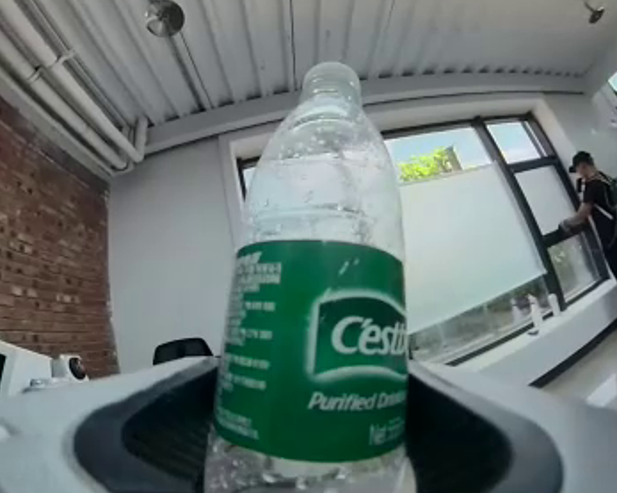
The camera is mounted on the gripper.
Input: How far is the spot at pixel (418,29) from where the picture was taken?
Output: 1.63 m.
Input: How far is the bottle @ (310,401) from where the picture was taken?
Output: 0.06 m.
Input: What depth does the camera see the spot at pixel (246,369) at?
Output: 0.06 m.
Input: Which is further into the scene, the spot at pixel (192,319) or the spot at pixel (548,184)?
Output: The spot at pixel (548,184).
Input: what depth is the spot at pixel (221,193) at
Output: 1.96 m.
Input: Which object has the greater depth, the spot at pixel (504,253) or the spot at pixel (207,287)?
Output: The spot at pixel (504,253).
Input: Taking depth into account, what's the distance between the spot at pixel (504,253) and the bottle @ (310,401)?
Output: 2.76 m.
